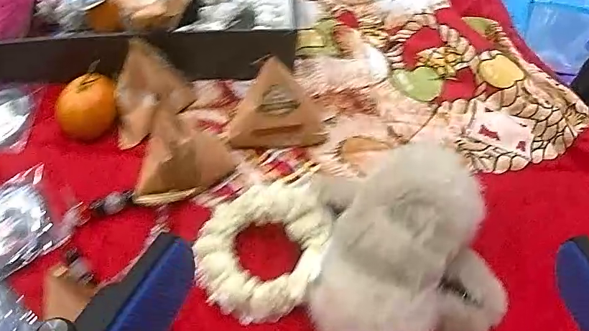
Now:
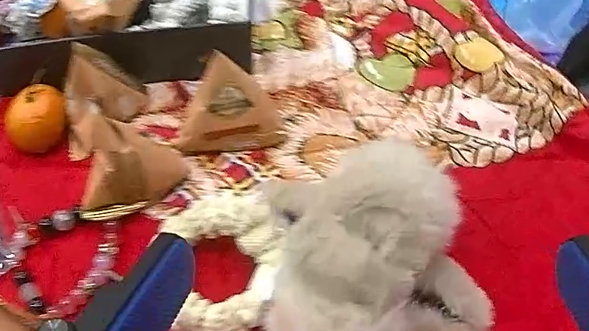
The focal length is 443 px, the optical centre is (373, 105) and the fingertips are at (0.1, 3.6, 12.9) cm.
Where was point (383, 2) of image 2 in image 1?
[414, 18]
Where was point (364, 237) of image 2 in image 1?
[406, 226]
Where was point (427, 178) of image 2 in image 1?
[457, 179]
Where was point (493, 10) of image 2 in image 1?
[515, 30]
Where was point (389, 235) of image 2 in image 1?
[427, 225]
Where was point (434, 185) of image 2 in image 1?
[463, 185]
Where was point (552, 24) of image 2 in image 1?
[569, 46]
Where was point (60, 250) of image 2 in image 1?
[111, 231]
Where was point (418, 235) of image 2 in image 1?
[450, 228]
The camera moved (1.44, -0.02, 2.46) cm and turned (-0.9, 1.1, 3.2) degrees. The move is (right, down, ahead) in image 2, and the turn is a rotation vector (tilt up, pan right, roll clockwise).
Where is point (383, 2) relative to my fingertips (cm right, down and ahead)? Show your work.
Match in image 1: (414, 18)
Lens distortion: too large to triangulate
Depth by eye ≈ 31.1 cm
Right of the camera ≈ 0.7 cm
Down from the camera ≈ -7.4 cm
From the fingertips = (right, down, depth) − fingertips = (0.7, -7.4, 31.1) − (0.1, 3.6, 12.9) = (0.6, -11.0, 18.2) cm
Is that point where the fingertips would close? no
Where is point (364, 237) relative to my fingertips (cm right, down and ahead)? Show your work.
Match in image 1: (406, 226)
Lens distortion: small
Without the rotation = (406, 226) rotated by (0.9, -1.1, -3.2) degrees = (404, 217)
Disparity in x = 404 − 364 = 40 px
Pixels from centre = 404 − 373 = 31 px
Depth = (focal length × move right − pixels from centre × move ahead) / disparity = (443 × 1.44 − 31 × 2.46) / 40 = (637.92 − 76.26) / 40 = 561.66 / 40 = 14.0 cm
Right of the camera = (x − centre x) × depth / focal length = (364 − 373) × 14.0 / 443 = -0.3 cm
Down from the camera = (y − centre y) × depth / focal length = (237 − 105) × 14.0 / 443 = 4.2 cm
From the fingertips = (right, down, depth) − fingertips = (-0.3, 4.2, 14.0) − (0.1, 3.6, 12.9) = (-0.4, 0.6, 1.1) cm
Is that point where the fingertips would close? maybe
